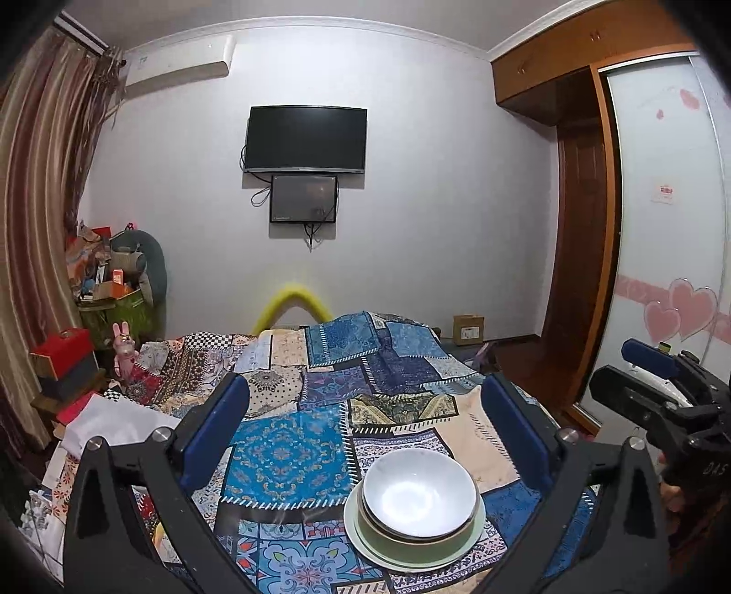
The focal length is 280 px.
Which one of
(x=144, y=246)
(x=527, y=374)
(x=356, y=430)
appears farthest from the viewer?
(x=527, y=374)

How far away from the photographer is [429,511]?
0.282 m

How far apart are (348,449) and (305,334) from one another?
0.645m

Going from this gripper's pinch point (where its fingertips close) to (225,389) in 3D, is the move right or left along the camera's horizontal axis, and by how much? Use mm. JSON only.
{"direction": "left", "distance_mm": 55}

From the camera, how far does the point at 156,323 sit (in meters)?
1.499

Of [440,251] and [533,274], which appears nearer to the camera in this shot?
[440,251]

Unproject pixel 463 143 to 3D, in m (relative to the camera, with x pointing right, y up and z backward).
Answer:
(0.703, 1.101, -1.733)

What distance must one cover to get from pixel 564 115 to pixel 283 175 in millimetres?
2215

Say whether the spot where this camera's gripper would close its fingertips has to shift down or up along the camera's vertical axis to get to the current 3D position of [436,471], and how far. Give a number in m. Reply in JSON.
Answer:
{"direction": "down", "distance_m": 0.214}

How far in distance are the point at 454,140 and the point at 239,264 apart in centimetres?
169.2

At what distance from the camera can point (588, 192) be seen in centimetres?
158.1

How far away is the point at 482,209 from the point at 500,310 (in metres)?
0.846

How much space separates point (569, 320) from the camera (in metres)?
1.871

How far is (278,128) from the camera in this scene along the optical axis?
140.9 centimetres

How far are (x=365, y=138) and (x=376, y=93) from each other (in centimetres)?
38.5

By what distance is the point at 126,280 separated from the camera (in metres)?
1.265

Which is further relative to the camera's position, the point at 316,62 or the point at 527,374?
the point at 527,374

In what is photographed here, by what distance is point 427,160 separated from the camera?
1.717 metres

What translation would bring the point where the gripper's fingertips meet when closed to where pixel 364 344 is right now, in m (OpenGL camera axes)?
(-0.008, -0.137, -0.839)

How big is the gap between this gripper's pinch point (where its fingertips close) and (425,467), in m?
0.307

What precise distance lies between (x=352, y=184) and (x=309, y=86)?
0.761m

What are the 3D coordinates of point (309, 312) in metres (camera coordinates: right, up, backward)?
(-0.368, -0.110, -1.794)

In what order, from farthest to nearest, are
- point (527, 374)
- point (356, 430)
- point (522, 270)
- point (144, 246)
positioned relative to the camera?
point (522, 270), point (527, 374), point (144, 246), point (356, 430)

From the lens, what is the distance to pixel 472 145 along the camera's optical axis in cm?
174.9

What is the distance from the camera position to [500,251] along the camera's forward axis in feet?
6.602

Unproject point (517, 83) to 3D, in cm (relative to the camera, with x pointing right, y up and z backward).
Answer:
(110.2, 154.3, -138.5)
